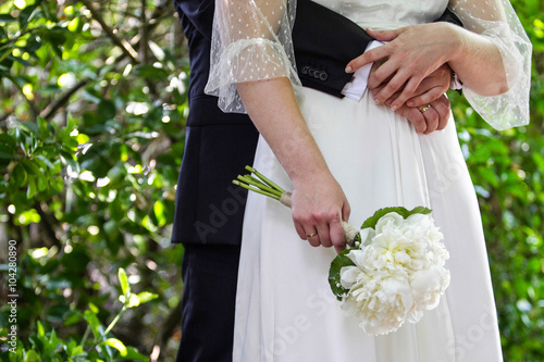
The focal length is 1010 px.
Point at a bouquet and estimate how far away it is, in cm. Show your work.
Position in the image: (381, 262)
Opposite edges: (246, 169), (437, 301)
Apparent size = √((437 - 246)² + (301 - 169)²) = 232 px
Real size ≈ 32.7 cm
Distance = focal length · real size / apparent size = 1010 · 32.7 / 232 = 142.4 cm
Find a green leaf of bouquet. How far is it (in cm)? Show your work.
Position in the image: (393, 209)
Opposite edges: (362, 223), (430, 209)
Apparent size = √((430 - 362)² + (223 - 209)²) = 69 px
Real size ≈ 10.0 cm
Distance = focal length · real size / apparent size = 1010 · 10.0 / 69 = 146.4 cm
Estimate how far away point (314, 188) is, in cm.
150.1
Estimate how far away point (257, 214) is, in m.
1.616
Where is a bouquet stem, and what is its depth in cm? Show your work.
Position in the image: (284, 197)
Opposite edges: (238, 175), (359, 238)
Apparent size = √((359 - 238)² + (238 - 175)²) = 136 px
Real size ≈ 20.8 cm
Distance = focal length · real size / apparent size = 1010 · 20.8 / 136 = 154.5 cm
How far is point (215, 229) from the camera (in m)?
1.669
